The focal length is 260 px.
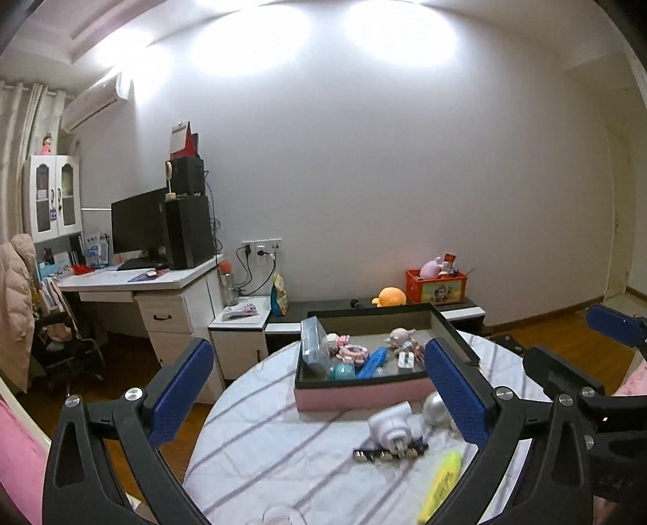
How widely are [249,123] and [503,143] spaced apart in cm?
168.9

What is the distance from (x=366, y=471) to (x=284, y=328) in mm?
1044

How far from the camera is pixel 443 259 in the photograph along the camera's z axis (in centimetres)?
149.5

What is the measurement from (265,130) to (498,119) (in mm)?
1593

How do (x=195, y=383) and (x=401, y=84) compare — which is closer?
(x=195, y=383)

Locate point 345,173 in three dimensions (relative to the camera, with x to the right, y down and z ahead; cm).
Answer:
(12.5, -50.5, 138.7)

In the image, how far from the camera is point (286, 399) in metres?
0.352

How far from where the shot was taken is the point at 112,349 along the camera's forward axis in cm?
156.3

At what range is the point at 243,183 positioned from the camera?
139.9 centimetres

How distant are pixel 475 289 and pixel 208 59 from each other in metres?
2.439

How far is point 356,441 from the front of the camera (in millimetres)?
266

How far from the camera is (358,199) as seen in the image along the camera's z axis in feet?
4.661

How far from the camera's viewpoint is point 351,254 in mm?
1493

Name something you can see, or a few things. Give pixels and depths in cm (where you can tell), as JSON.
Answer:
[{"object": "pink coat", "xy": [16, 308]}, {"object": "white desk", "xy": [158, 283], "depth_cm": 96.5}, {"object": "studded black clip", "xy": [389, 451], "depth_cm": 23.1}, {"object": "yellow highlighter", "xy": [443, 482]}, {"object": "silver ball", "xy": [437, 407], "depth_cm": 27.2}, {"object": "pink box", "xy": [364, 393], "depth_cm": 31.9}]

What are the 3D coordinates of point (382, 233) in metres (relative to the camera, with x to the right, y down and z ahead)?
(0.346, -0.168, 1.466)

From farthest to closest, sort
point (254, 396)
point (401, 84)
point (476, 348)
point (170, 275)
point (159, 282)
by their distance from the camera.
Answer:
point (401, 84)
point (170, 275)
point (159, 282)
point (476, 348)
point (254, 396)

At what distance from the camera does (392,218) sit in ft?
4.736

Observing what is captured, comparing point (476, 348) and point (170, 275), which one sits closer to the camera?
point (476, 348)
